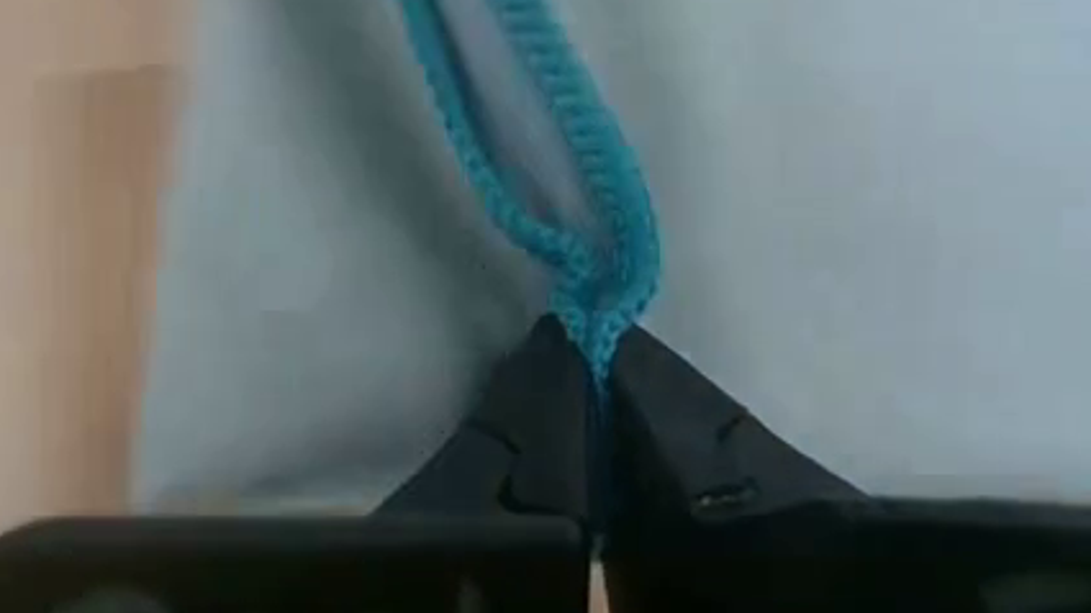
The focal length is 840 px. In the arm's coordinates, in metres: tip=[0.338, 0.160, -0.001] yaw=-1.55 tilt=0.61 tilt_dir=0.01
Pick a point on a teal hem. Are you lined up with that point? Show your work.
Teal hem: at (594, 260)
Spot straight below the gripper: (559, 353)
Offset right in the image: about 0.005 m
Offset up in the image: about 0.014 m
Image right, in the arm's axes = (cos(yaw), sin(yaw)) = (cos(-1.55), sin(-1.55)) = (0.021, -1.000)
Image up, in the arm's axes = (-sin(yaw), cos(yaw)) = (1.000, 0.021)
Move = offset right * image right + offset up * image up = 0.005 * (0.021, -1.000) + 0.014 * (1.000, 0.021) = (0.014, -0.005) m
Target = tip + move = (0.338, 0.160) + (0.014, -0.005) = (0.352, 0.155) m
Distance to move = sqrt(0.014^2 + (-0.005)^2) = 0.015 m
Lined up (within 0.02 m)? 0.015 < 0.02, so yes
